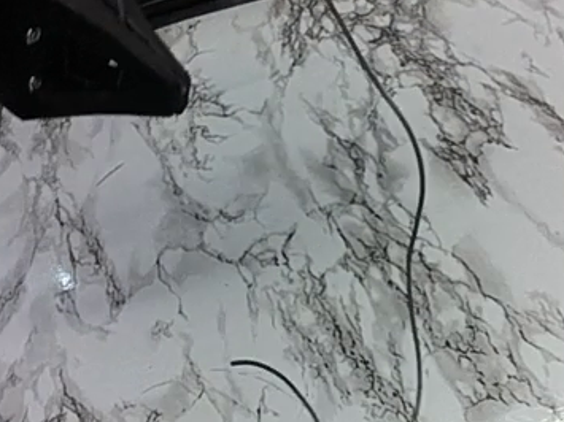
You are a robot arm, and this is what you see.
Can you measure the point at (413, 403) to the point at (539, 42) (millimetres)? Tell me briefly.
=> The real-world distance between the point at (413, 403) and the point at (539, 42) is approximately 340 millimeters.
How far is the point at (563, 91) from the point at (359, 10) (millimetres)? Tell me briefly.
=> The distance of the point at (563, 91) from the point at (359, 10) is about 207 millimeters.
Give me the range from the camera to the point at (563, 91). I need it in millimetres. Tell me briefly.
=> From where the picture was taken, the point at (563, 91) is about 405 millimeters away.
